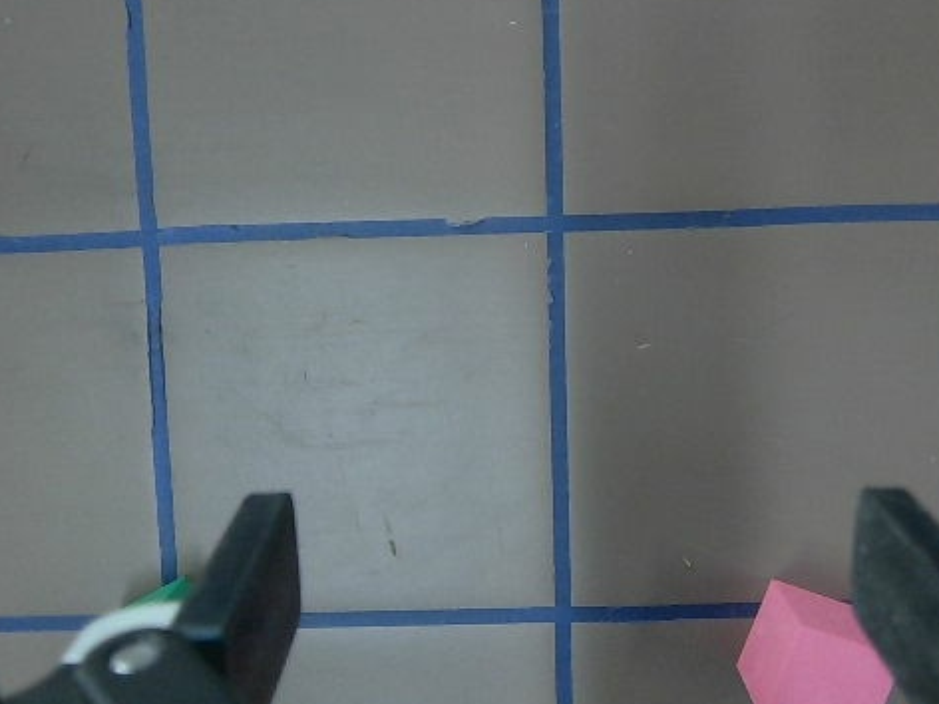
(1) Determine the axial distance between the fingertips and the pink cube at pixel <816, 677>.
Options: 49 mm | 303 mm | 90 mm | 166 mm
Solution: 303 mm
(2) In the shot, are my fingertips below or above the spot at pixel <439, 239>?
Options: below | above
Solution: below
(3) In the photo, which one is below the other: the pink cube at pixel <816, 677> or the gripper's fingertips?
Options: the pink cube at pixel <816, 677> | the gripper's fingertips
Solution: the pink cube at pixel <816, 677>
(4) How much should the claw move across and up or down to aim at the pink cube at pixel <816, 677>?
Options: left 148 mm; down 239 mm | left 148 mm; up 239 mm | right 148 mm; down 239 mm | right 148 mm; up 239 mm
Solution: right 148 mm; down 239 mm
